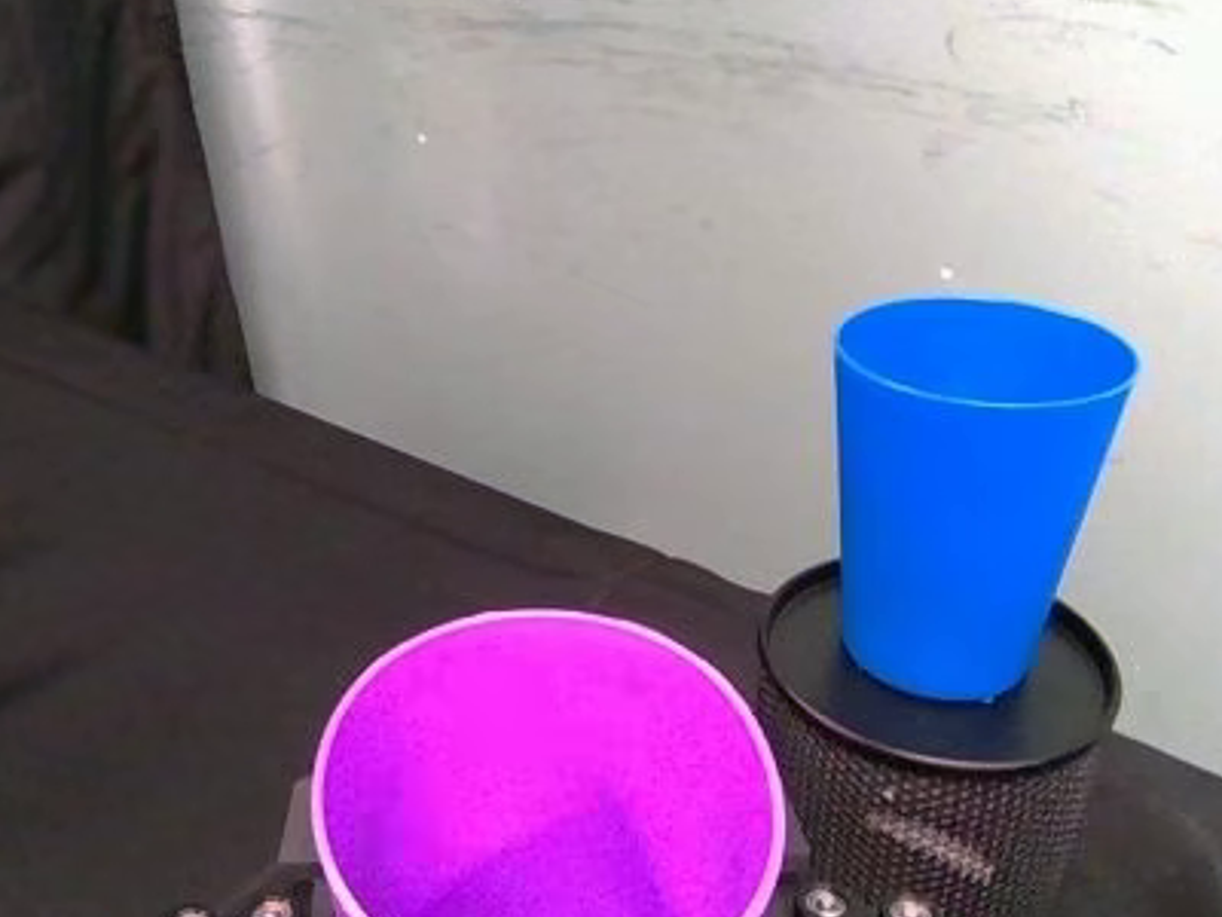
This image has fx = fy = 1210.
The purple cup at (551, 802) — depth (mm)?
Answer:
Around 169 mm
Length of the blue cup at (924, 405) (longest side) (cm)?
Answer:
Around 9.4 cm
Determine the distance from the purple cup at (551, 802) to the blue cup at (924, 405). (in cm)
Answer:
Around 12.8 cm
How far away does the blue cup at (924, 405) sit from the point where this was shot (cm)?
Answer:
Around 24.8 cm
